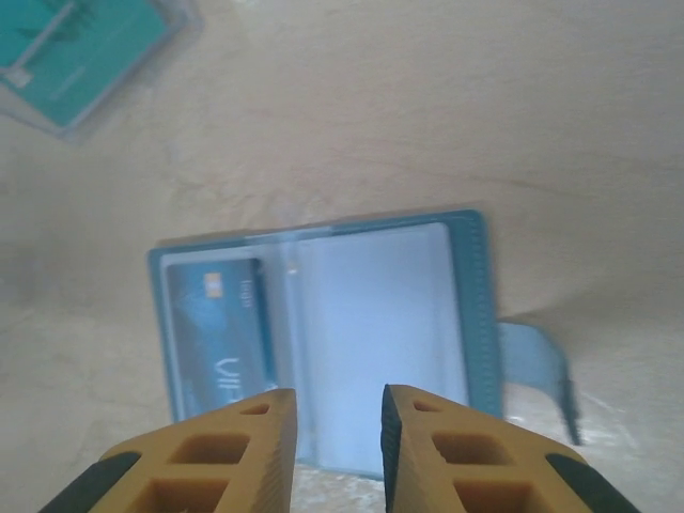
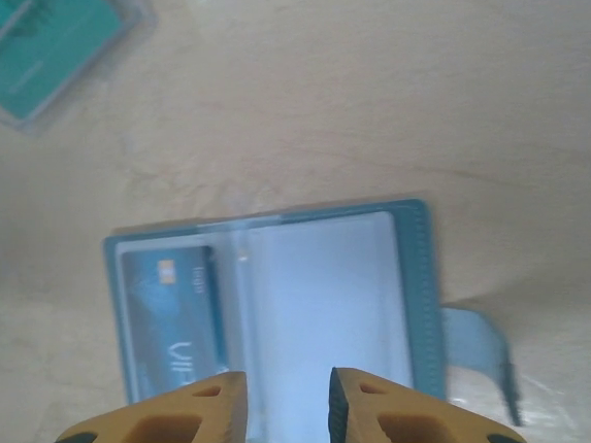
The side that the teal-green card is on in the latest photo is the left.
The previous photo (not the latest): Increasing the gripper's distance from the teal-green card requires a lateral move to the right.
